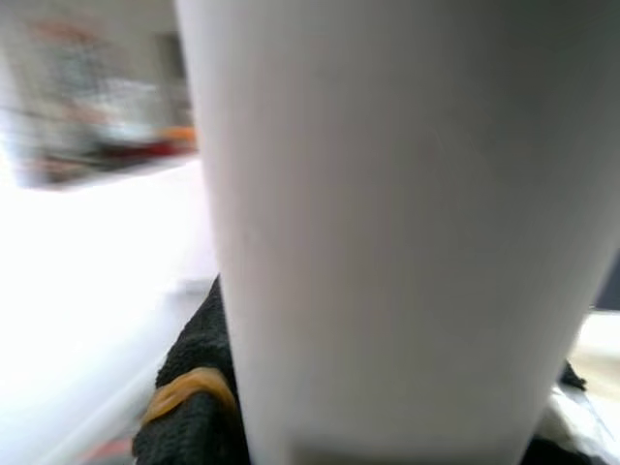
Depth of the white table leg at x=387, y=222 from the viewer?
44 millimetres
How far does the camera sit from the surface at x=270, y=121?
44 millimetres
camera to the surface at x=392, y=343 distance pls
49 millimetres
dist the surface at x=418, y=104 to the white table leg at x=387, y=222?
13 millimetres
